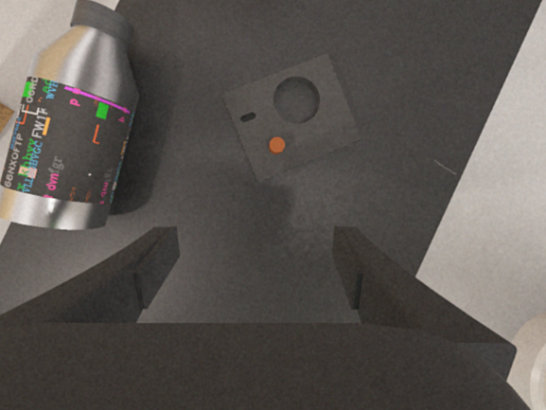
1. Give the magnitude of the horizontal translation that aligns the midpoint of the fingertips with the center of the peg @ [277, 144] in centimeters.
5.1
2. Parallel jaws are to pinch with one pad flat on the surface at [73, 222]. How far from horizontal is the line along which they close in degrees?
39
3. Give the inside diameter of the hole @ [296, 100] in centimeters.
3.2
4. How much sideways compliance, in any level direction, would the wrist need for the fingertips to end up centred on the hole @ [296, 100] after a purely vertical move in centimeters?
8.6
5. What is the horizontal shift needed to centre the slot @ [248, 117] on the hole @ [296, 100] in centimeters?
3.5
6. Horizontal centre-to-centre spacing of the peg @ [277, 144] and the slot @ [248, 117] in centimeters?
2.7
